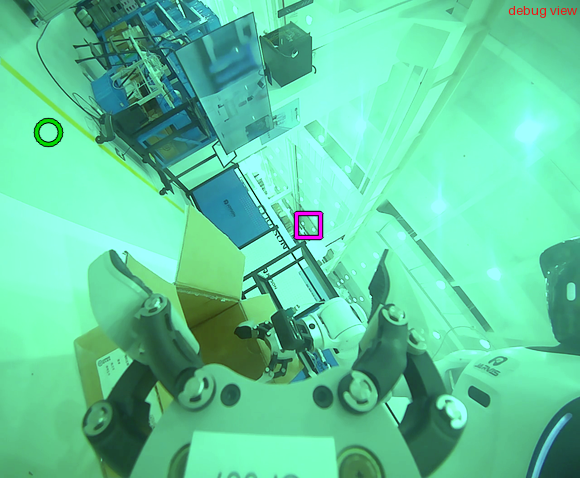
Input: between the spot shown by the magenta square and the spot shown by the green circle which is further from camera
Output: the spot shown by the magenta square
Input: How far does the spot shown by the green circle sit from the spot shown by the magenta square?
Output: approx. 5.91 meters
